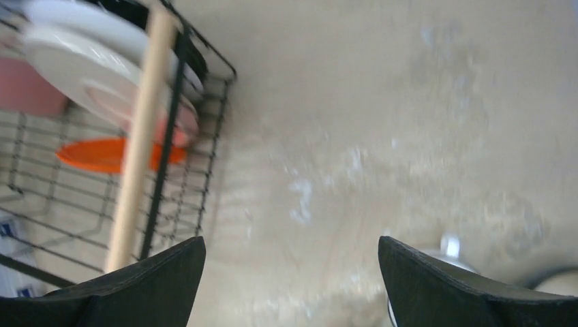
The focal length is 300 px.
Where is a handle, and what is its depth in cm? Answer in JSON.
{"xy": [161, 23], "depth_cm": 23.8}
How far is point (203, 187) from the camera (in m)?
0.443
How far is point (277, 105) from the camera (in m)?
0.421
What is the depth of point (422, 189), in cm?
36.7
